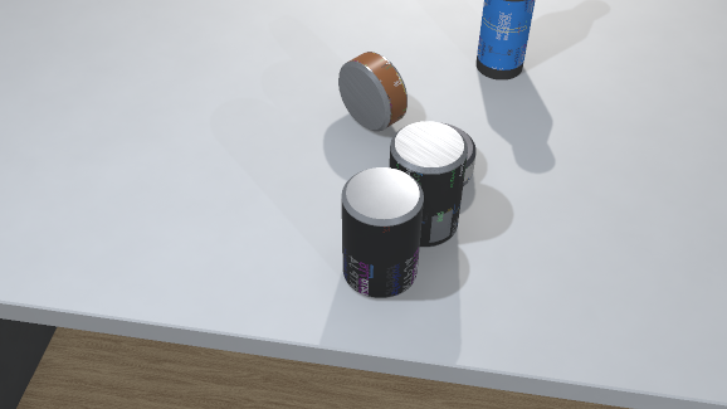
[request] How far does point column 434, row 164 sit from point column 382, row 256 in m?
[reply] about 0.10 meters
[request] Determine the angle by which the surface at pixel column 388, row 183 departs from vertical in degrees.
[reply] about 90°
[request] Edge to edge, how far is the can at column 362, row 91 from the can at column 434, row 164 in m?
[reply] about 0.09 meters
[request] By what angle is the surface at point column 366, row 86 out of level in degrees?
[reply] about 89°
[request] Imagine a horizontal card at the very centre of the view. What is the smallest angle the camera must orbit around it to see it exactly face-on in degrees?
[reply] about 45°
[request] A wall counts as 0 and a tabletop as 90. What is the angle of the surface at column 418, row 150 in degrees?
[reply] about 90°
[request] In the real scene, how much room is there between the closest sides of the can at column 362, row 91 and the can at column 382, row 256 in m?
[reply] about 0.15 meters
